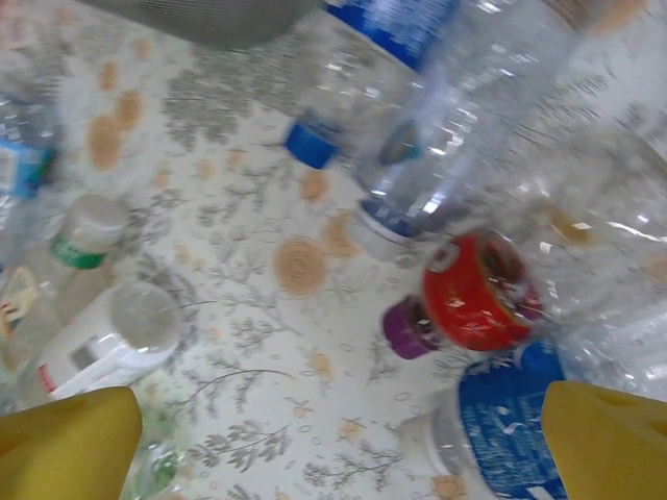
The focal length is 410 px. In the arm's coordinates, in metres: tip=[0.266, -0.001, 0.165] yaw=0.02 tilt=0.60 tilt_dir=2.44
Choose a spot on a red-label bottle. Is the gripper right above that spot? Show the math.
Red-label bottle: pixel (479, 293)
Spot straight below the gripper: (442, 315)
Offset right in the image ≈ 0.016 m
Offset up in the image ≈ 0.013 m
Image right, in the arm's axes = (cos(yaw), sin(yaw)) = (cos(0.02), sin(0.02)) = (1.000, 0.020)
Image up, in the arm's axes = (-sin(yaw), cos(yaw)) = (-0.020, 1.000)
Move = offset right × image right + offset up × image up = 0.016 × (1.000, 0.020) + 0.013 × (-0.020, 1.000) = (0.016, 0.013) m
New position = tip + move = (0.266, -0.001) + (0.016, 0.013) = (0.282, 0.012) m
Length of the move = √(0.016² + 0.013²) = 0.021 m
Lined up (within 0.02 m)? 0.021 ≥ 0.02, so no
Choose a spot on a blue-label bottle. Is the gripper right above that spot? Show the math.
Blue-label bottle: pixel (500, 427)
Spot straight below the gripper: (442, 315)
Offset right in the image ≈ 0.025 m
Offset up in the image ≈ -0.043 m
Image right, in the arm's axes = (cos(yaw), sin(yaw)) = (cos(0.02), sin(0.02)) = (1.000, 0.020)
Image up, in the arm's axes = (-sin(yaw), cos(yaw)) = (-0.020, 1.000)
Move = offset right × image right + offset up × image up = 0.025 × (1.000, 0.020) + (-0.043) × (-0.020, 1.000) = (0.026, -0.042) m
New position = tip + move = (0.266, -0.001) + (0.026, -0.042) = (0.292, -0.043) m
Length of the move = √(0.026² + (-0.042)²) = 0.049 m
Lined up (within 0.02 m)? 0.049 ≥ 0.02, so no
